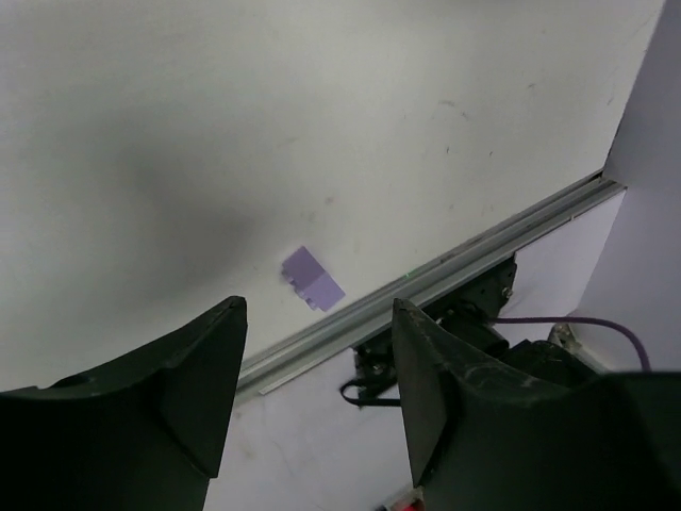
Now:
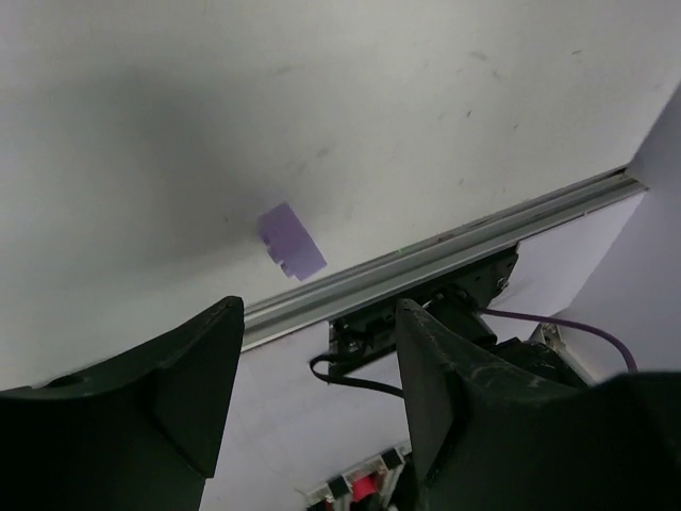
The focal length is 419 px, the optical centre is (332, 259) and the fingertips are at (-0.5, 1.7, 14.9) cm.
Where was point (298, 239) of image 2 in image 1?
[317, 275]
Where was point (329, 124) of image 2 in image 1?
[330, 176]
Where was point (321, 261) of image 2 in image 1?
[340, 292]
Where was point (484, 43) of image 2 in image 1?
[451, 92]
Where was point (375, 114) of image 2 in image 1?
[367, 163]
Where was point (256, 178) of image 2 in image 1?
[276, 229]
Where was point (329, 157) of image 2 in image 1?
[334, 203]
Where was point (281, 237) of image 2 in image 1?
[303, 276]
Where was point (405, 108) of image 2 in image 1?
[392, 154]
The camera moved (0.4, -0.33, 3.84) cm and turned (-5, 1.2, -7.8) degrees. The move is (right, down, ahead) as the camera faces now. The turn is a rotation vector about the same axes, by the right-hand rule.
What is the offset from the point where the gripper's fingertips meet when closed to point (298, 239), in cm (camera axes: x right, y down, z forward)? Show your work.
In image 1: (317, 275)
Lens distortion: small
Corrected for the turn = (317, 275) rotated by (5, -1.2, 7.8) degrees = (309, 236)
Parallax in x = 309 - 298 = 11 px
Pixels from centre = 309 - 332 = -23 px
Depth = (focal length * move right - pixels from centre * move ahead) / parallax = (419 * 0.4 - (-23) * 3.84) / 11 = (167.6 - (-88.32)) / 11 = 255.92 / 11 = 23.3 cm
Right of the camera = (x - centre x) * depth / focal length = (298 - 332) * 23.3 / 419 = -1.9 cm
Down from the camera = (y - centre y) * depth / focal length = (239 - 259) * 23.3 / 419 = -1.1 cm
Offset = (right, down, depth) - fingertips = (-1.9, -1.1, 23.3) - (-0.5, 1.7, 14.9) = (-1.4, -2.8, 8.4) cm
Between the fingers? no
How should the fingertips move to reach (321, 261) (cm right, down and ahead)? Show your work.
In image 1: (340, 292)
Lens distortion: small
Corrected for the turn = (340, 292) rotated by (5, -1.2, 7.8) degrees = (329, 256)
Parallax in x = 329 - 321 = 8 px, too small to triangulate
Depth by eye: about 24.2 cm
Right of the camera = (x - centre x) * depth / focal length = (321 - 332) * 24.2 / 419 = -0.6 cm
Down from the camera = (y - centre y) * depth / focal length = (261 - 259) * 24.2 / 419 = 0.1 cm
Offset = (right, down, depth) - fingertips = (-0.6, 0.1, 24.2) - (-0.5, 1.7, 14.9) = (-0.1, -1.6, 9.3) cm
Between the fingers? no
